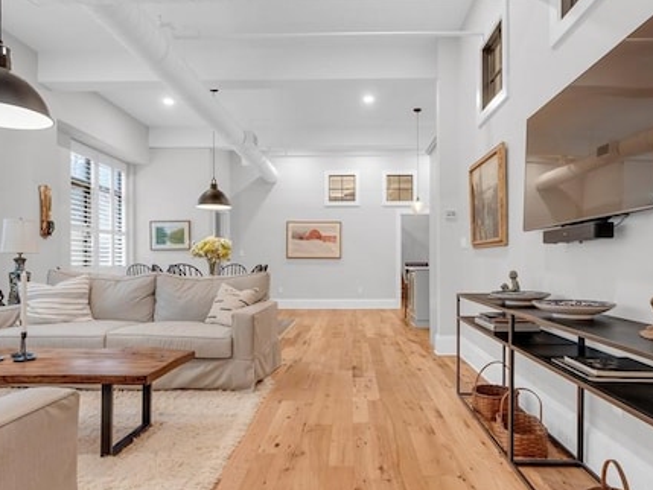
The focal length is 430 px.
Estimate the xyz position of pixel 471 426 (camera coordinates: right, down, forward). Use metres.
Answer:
(0.89, 1.12, 2.59)

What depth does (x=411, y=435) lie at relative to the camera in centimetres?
247

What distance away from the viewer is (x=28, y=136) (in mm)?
5169

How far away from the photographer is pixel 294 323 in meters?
6.98

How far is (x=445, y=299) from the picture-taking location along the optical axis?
14.9ft

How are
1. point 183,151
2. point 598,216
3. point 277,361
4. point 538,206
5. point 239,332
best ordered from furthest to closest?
1. point 183,151
2. point 277,361
3. point 239,332
4. point 538,206
5. point 598,216

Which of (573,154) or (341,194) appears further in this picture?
(341,194)

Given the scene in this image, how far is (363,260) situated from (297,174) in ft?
7.54

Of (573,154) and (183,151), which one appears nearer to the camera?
(573,154)

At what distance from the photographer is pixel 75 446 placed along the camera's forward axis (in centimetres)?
125

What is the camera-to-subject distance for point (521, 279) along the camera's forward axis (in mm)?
2959

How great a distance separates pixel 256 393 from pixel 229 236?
630 centimetres

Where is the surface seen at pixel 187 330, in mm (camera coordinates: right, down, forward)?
(-1081, 681, 3425)

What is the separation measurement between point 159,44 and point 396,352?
3.72m

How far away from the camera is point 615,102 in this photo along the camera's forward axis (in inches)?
68.2

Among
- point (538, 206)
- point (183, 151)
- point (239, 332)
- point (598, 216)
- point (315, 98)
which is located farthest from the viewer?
point (183, 151)

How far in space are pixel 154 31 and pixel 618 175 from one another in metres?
3.50

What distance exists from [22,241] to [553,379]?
348 cm

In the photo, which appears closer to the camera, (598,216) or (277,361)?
(598,216)

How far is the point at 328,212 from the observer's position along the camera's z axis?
29.9 ft

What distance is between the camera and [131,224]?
8538 millimetres

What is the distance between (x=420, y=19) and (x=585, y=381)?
3883 mm

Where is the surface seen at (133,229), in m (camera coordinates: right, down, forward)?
(-3.72, -0.29, 8.57)
